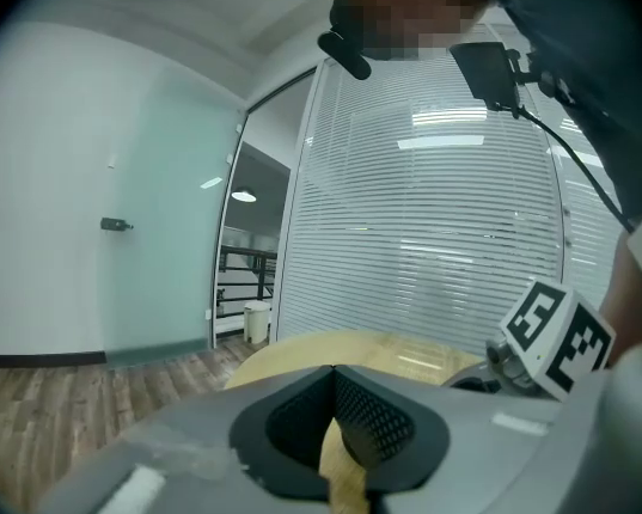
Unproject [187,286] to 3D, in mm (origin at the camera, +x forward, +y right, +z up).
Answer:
(1290, -1111, -228)

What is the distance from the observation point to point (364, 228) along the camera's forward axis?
670 mm

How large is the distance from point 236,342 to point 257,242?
67.83 inches

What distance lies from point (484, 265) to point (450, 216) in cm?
19.7

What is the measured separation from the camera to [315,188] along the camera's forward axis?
0.77 m

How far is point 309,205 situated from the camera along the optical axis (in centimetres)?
78.7

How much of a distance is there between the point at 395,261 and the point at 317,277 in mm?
329

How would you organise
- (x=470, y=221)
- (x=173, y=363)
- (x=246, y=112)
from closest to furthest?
(x=470, y=221) → (x=173, y=363) → (x=246, y=112)

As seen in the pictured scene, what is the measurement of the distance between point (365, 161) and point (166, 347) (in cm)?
184.3

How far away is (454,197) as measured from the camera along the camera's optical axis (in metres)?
0.51

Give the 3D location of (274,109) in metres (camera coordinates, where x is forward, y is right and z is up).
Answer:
(2.355, -0.723, 2.301)

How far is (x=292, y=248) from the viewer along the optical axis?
832mm

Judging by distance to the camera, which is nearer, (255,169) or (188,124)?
(188,124)

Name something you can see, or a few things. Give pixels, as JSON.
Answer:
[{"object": "table", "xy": [352, 348]}]

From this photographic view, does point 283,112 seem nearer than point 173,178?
No

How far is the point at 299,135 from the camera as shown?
0.81 m

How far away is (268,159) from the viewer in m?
2.41

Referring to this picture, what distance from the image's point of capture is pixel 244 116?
5.101 feet
